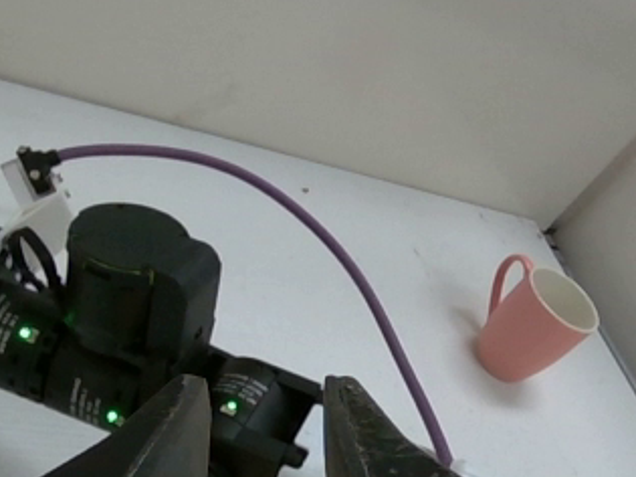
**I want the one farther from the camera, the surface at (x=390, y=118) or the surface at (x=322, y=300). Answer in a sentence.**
From the camera's viewpoint, the farther of the surface at (x=390, y=118) and the surface at (x=322, y=300) is the surface at (x=390, y=118).

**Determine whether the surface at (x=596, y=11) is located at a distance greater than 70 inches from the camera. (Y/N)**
N

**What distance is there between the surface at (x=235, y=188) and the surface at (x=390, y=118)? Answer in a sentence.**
distance from the surface at (x=235, y=188) to the surface at (x=390, y=118) is roughly 8.1 inches

